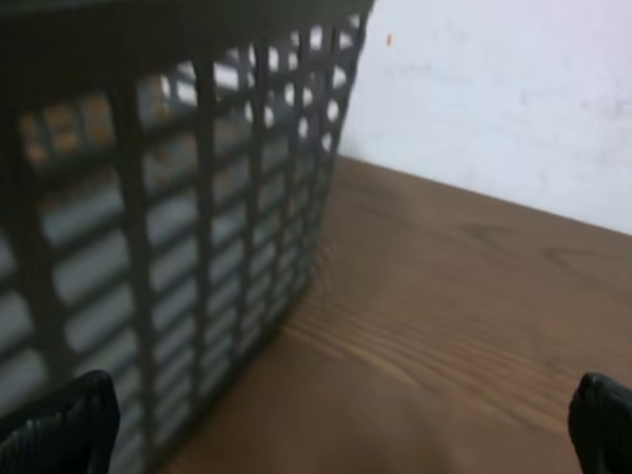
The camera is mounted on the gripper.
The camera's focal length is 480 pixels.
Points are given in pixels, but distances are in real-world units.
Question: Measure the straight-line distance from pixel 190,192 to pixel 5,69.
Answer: Estimated: 0.083 metres.

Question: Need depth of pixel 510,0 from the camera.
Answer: I'd estimate 0.512 metres.

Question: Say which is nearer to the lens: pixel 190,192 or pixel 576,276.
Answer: Pixel 190,192.

